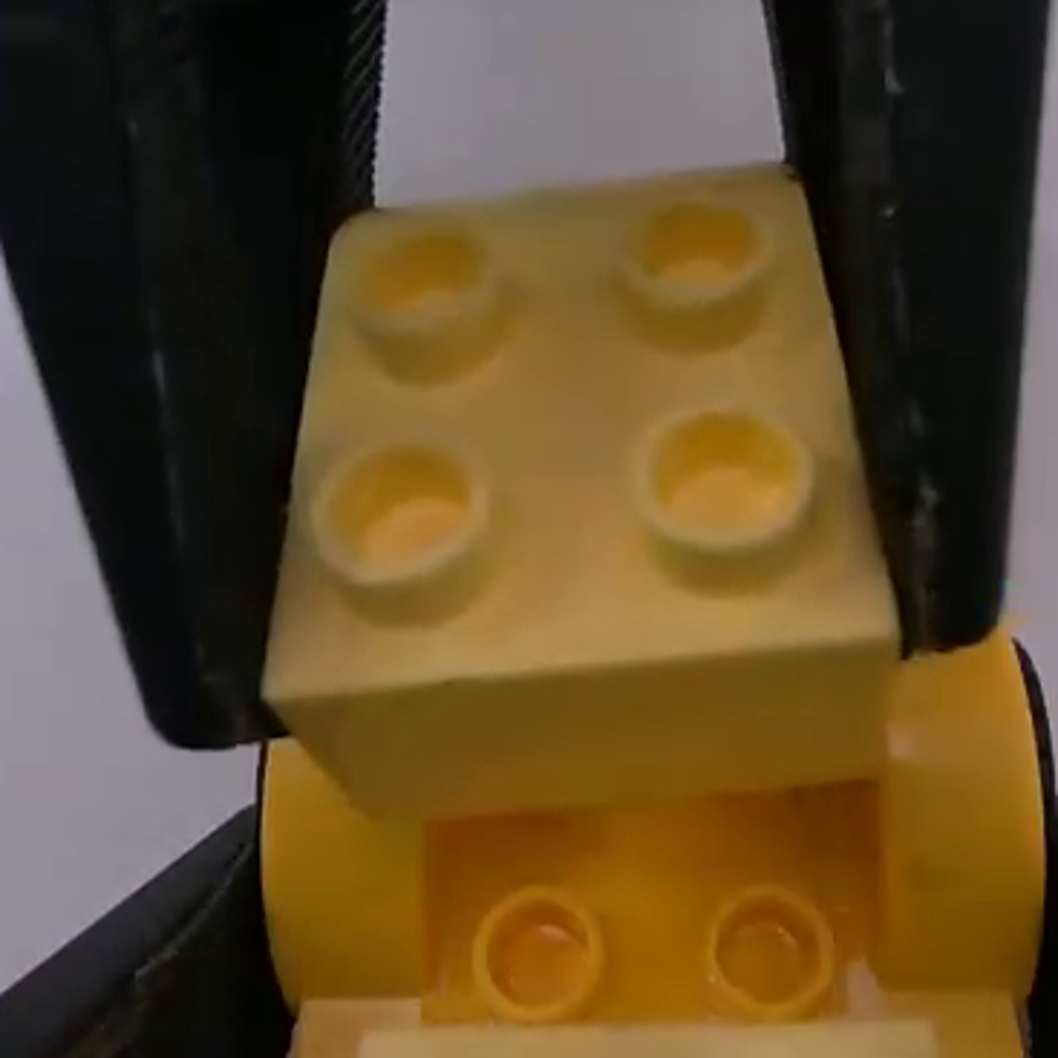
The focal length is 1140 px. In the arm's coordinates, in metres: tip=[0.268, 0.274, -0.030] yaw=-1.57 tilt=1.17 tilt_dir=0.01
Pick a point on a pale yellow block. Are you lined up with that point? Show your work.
Pale yellow block: at (580, 482)
Where the gripper would land if it went straight down: (663, 868)
Error right in the picture: about -0.004 m
Error up in the picture: about 0.005 m
Picture right, in the arm's axes = (cos(yaw), sin(yaw)) = (cos(-1.57), sin(-1.57)) = (0.001, -1.000)
Picture up, in the arm's axes = (-sin(yaw), cos(yaw)) = (1.000, 0.001)
Move = error right * picture right + error up * picture up = -0.004 * (0.001, -1.000) + 0.005 * (1.000, 0.001) = (0.005, 0.004) m
Goal = tip + move = (0.268, 0.274) + (0.005, 0.004) = (0.273, 0.278) m
Length of the move = sqrt(0.005^2 + 0.004^2) = 0.006 m
Lined up (within 0.02 m)? 0.006 < 0.02, so yes
